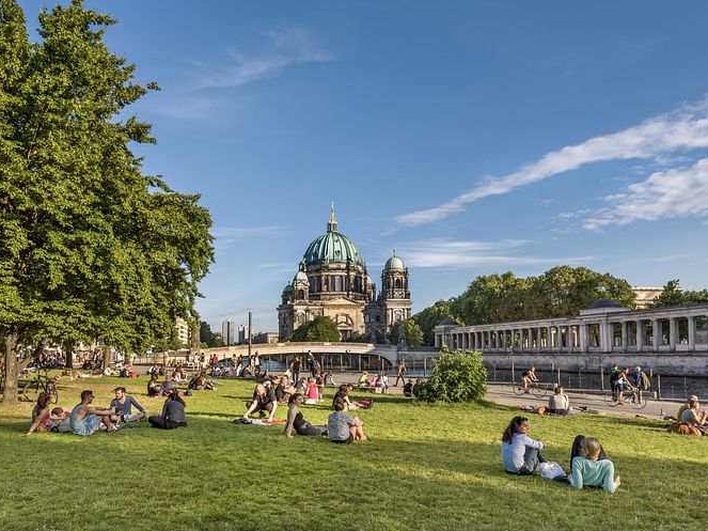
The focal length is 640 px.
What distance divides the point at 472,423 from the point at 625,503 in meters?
9.96

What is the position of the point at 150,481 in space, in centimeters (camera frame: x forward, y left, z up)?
(1065, 339, -358)

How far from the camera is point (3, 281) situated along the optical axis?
20.0m

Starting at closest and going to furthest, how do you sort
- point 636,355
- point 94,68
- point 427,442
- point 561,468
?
1. point 561,468
2. point 427,442
3. point 94,68
4. point 636,355

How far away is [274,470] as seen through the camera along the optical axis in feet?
38.2

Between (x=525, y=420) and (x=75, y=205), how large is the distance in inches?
612

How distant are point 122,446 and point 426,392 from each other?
1398cm

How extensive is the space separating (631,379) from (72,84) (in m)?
34.9

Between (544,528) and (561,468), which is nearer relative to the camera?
(544,528)

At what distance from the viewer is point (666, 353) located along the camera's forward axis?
6613cm

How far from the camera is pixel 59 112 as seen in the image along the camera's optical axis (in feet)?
70.4

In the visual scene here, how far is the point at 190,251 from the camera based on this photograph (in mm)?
27721

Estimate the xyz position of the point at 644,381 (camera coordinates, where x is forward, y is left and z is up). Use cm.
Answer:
(3231, -1459, -585)

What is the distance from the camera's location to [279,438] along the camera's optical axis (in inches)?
607

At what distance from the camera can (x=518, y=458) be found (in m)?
11.4

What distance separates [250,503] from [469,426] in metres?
10.7

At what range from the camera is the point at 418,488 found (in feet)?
34.0

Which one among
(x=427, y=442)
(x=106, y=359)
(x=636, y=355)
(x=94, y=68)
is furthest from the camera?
(x=636, y=355)

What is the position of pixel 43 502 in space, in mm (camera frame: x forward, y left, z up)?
(9247, 4486, -3422)

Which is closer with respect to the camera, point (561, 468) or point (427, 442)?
point (561, 468)

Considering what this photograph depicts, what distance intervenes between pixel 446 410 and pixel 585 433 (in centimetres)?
637

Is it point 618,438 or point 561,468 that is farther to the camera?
point 618,438

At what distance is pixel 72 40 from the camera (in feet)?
73.3
